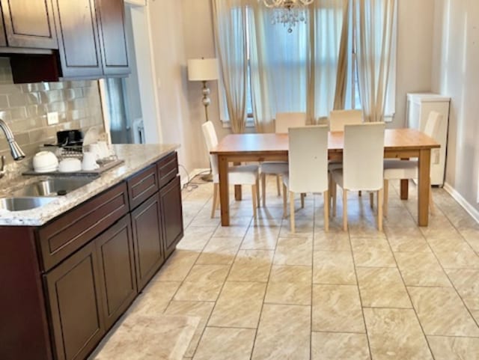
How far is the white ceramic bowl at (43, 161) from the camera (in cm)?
269.7
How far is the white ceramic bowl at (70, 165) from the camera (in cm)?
266.8
